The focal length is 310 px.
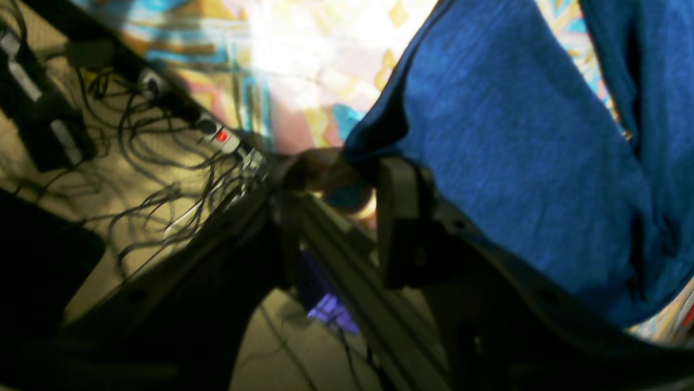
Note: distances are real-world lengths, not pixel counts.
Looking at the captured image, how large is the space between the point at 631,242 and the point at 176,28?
356 mm

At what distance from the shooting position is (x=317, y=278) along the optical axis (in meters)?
0.386

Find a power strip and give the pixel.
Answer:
[222,137]

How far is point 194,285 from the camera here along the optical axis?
0.066 m

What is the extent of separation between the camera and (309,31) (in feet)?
0.303

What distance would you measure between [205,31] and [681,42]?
0.278 meters

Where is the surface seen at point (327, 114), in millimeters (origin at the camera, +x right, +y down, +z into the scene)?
(-7, -27, 104)

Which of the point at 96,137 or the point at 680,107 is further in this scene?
the point at 96,137

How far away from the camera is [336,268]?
1.263ft

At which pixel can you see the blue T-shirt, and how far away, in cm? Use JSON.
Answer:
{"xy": [520, 132], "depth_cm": 14.9}

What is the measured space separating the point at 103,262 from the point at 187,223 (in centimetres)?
20.5

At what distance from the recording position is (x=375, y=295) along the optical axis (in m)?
0.354

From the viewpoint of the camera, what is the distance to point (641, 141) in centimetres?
19.7

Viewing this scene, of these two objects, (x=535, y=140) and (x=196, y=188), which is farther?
(x=196, y=188)

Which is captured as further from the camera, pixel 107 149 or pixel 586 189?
pixel 107 149

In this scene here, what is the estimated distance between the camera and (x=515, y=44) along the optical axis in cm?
12.6

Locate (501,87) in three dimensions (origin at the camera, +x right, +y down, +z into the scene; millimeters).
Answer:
(67, -47, 133)

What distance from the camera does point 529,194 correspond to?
173 millimetres

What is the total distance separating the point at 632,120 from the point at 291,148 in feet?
0.704
